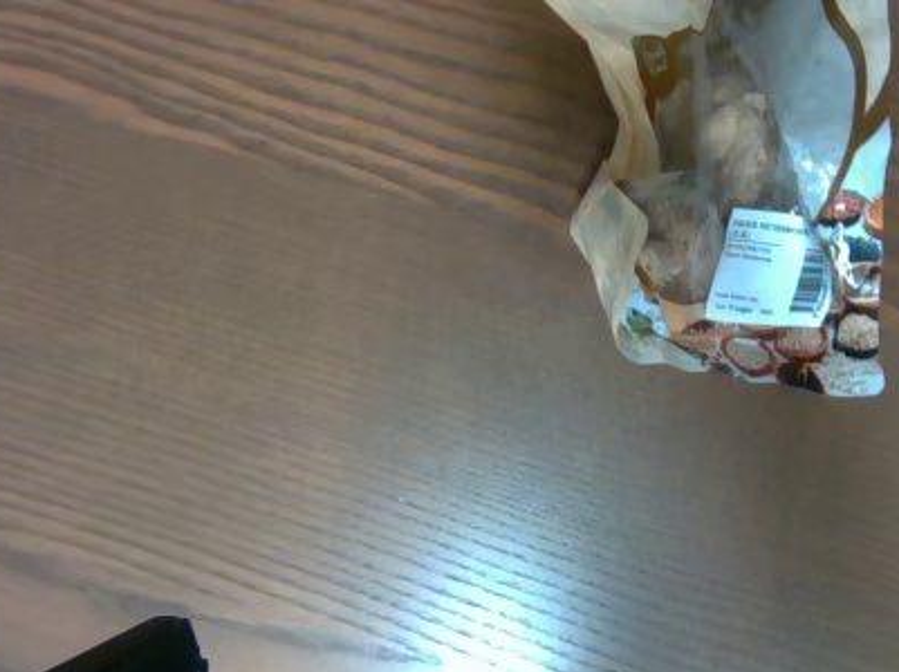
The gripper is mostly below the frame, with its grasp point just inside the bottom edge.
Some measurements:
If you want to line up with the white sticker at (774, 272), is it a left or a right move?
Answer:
right
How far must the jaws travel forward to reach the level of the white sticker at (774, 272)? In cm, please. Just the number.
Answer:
18.3
